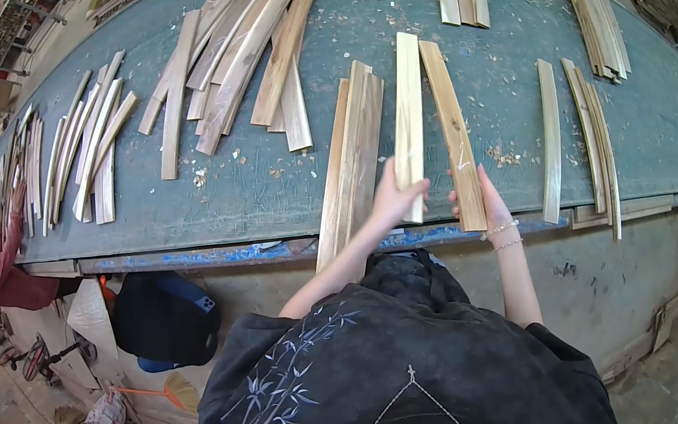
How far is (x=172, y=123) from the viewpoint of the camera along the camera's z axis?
526mm

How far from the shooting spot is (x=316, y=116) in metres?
0.538

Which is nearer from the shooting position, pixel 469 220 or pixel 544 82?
pixel 469 220

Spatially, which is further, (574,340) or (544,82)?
(574,340)

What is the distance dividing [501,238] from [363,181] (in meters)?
0.247

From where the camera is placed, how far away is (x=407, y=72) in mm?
468

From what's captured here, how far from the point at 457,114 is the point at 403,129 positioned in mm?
111

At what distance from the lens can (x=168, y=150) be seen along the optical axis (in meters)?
0.536

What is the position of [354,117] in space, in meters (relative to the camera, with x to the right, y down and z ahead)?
(0.027, -0.173, 0.483)

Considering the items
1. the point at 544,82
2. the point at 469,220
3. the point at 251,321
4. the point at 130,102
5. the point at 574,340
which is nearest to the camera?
the point at 251,321

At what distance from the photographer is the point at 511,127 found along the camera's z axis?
1.664 ft

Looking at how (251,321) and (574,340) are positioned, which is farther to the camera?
(574,340)

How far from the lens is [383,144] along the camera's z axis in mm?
515

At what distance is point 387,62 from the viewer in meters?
0.519

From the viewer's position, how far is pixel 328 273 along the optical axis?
378 millimetres

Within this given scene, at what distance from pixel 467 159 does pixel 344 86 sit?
27.2cm

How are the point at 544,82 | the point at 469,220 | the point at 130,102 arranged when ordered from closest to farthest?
the point at 469,220 < the point at 544,82 < the point at 130,102

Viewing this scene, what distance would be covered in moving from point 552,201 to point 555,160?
97 millimetres

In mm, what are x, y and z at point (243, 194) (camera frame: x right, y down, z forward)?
(-196, -37, 543)

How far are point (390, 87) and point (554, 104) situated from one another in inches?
15.68

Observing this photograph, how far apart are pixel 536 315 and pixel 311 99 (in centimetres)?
55.7

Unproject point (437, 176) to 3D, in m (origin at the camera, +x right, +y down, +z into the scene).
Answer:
(0.192, -0.071, 0.514)

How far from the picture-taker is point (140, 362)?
38.30 inches
